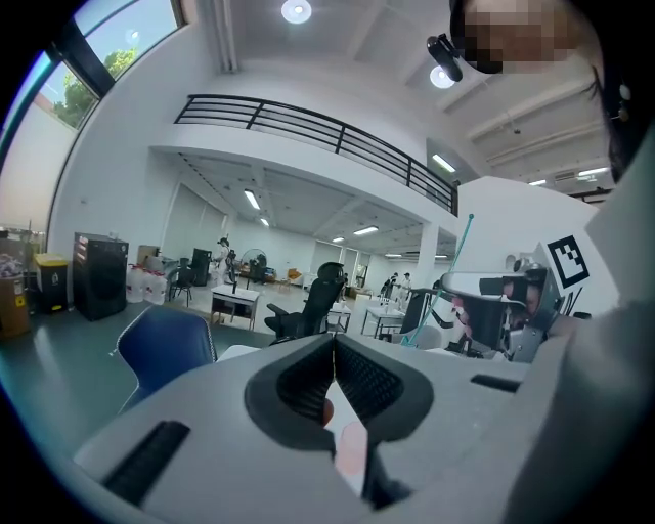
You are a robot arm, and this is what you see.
depth from camera for the spot at [337, 168]
Use m. Answer in JSON.
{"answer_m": 2.05}
depth from camera for the spot at [201, 293]
Use m. Answer in JSON.
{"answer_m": 3.03}
depth from camera for the spot at [243, 227]
Use m. Answer in JSON.
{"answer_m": 4.92}
